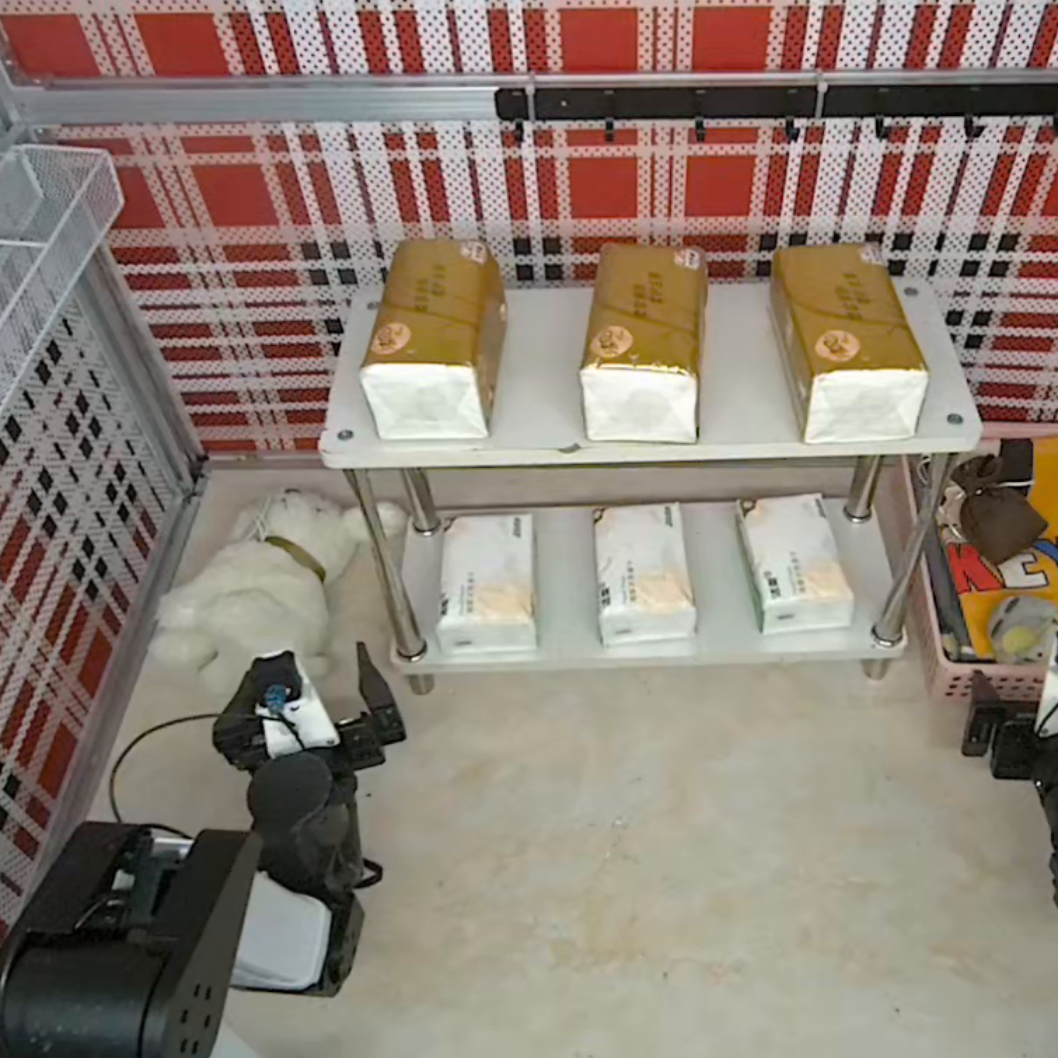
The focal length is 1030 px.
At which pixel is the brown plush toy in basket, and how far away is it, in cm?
(999, 521), 104.4 cm
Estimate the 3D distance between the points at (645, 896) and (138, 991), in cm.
51.1
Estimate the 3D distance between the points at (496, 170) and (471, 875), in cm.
66.2
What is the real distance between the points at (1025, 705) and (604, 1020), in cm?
43.4
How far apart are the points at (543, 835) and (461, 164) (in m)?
0.64
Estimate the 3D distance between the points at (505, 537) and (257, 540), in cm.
25.7
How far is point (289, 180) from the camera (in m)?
1.00
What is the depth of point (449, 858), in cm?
92.3
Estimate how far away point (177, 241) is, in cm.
105.6
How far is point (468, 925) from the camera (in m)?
0.89
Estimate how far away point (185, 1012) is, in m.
0.46
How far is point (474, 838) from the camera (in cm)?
94.0
